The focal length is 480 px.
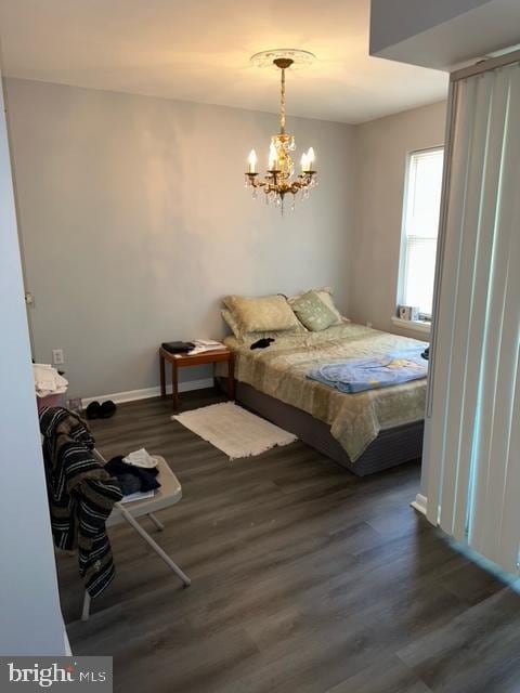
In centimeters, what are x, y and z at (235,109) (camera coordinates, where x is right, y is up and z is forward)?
(-23, 219, 447)

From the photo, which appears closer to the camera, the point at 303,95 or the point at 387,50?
the point at 387,50

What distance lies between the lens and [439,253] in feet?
7.79

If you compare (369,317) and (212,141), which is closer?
(212,141)

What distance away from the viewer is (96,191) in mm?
4004

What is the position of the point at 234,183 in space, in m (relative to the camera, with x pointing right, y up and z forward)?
(-0.24, 1.55, 4.60)

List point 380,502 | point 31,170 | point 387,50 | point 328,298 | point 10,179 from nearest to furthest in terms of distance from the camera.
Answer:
1. point 10,179
2. point 387,50
3. point 380,502
4. point 31,170
5. point 328,298

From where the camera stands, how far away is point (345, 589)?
2.12 metres

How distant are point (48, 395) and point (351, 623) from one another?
213cm

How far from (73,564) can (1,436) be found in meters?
1.21

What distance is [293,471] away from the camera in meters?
3.17

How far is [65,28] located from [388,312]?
3.72m

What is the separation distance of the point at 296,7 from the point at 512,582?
2.94 metres

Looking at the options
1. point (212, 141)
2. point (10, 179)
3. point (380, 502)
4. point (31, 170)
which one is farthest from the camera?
point (212, 141)

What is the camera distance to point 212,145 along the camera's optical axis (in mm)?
4422

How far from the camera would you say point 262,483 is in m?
3.02

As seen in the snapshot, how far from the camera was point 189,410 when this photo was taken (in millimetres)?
4207

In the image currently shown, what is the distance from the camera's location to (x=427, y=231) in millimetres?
4652

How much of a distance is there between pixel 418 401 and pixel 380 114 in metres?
3.05

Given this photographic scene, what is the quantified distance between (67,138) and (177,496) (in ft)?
10.2

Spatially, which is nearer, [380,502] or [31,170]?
[380,502]

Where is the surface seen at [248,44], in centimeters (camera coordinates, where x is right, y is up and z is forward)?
(-7, 182, 292)

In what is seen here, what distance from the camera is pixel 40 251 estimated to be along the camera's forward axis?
12.7ft
